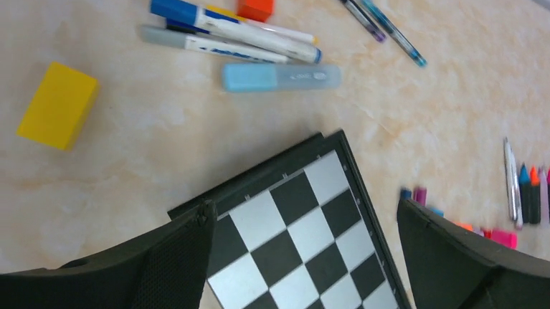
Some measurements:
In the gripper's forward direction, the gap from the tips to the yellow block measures 6.9 cm.
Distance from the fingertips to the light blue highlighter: 15.9 cm.
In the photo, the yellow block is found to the left of the gripper.
